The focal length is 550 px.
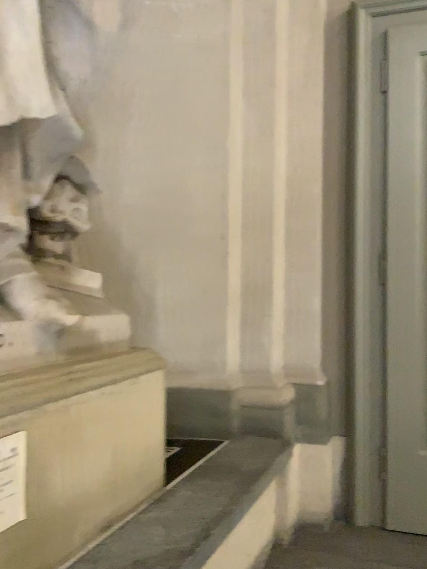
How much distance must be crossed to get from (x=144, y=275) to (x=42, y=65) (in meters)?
1.65

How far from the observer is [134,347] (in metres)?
2.62

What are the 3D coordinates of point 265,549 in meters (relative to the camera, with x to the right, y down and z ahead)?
(0.23, 1.18, 2.47)

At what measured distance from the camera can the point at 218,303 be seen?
268cm

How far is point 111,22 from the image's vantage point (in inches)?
54.6

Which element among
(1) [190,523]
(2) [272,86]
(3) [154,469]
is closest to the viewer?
(1) [190,523]

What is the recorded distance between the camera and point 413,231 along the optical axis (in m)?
2.73

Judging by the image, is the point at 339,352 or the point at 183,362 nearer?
the point at 183,362

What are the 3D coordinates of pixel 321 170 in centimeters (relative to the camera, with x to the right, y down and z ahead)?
(60, -63, 303)

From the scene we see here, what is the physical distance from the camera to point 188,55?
2.71 metres

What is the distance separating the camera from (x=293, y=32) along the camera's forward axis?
294 cm

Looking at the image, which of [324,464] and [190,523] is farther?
[324,464]

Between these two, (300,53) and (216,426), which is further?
(300,53)

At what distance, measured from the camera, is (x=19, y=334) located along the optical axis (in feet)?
4.63

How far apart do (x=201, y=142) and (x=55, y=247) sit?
3.90ft

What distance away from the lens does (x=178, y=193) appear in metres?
2.72

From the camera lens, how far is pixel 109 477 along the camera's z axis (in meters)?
1.66

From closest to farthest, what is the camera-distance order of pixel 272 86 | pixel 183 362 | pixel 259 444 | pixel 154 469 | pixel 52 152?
pixel 52 152 → pixel 154 469 → pixel 259 444 → pixel 183 362 → pixel 272 86

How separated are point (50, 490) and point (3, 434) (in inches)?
9.6

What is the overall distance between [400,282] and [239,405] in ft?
3.35

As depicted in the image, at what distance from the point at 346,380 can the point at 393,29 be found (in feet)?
6.11

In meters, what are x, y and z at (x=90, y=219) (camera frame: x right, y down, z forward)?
(-0.59, -0.32, 2.66)

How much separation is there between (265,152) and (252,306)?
81 centimetres
